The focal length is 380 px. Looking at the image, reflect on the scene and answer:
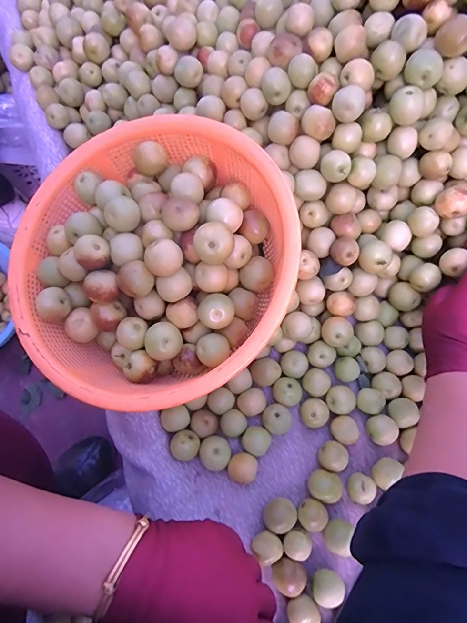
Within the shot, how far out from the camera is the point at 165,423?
0.390 m

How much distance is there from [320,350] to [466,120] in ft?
0.881

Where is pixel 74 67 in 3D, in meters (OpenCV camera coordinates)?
(-0.221, -0.338, 0.529)

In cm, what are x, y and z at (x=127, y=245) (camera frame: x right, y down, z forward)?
(-9.5, -5.9, 34.0)

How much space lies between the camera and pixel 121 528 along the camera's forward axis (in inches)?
9.80

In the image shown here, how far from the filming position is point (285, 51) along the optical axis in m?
0.390

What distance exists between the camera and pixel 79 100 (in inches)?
19.84

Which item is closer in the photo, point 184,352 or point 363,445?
point 184,352

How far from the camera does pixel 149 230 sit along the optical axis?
339mm

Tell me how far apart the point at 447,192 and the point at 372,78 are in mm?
132

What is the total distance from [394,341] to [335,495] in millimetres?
177

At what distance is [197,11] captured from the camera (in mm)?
468

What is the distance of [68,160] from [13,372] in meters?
0.536

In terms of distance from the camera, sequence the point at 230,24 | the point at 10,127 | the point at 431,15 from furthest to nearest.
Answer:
1. the point at 10,127
2. the point at 230,24
3. the point at 431,15

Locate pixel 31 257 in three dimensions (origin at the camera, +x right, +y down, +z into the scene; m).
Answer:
(-0.194, -0.052, 0.363)

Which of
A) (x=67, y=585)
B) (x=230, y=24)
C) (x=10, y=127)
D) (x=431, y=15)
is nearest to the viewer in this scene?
(x=67, y=585)

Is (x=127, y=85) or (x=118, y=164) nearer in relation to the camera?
(x=118, y=164)

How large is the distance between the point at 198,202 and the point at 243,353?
0.516 ft

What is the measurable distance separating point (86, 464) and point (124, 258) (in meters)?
0.492

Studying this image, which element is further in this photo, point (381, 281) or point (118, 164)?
point (381, 281)

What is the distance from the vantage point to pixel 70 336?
1.197 feet

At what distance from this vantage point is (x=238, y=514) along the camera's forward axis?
1.223 ft

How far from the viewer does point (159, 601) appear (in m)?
0.230
